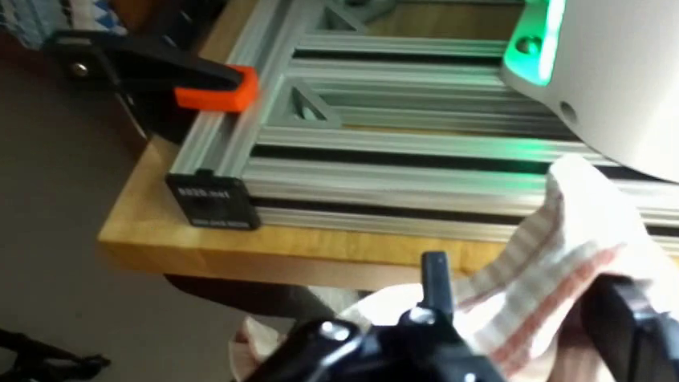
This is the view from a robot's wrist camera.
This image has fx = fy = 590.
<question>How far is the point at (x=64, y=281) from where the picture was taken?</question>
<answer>125.5 cm</answer>
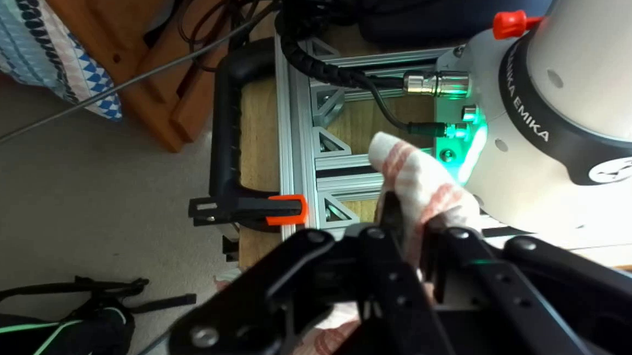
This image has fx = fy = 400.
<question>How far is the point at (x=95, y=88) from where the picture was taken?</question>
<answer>96.0 cm</answer>
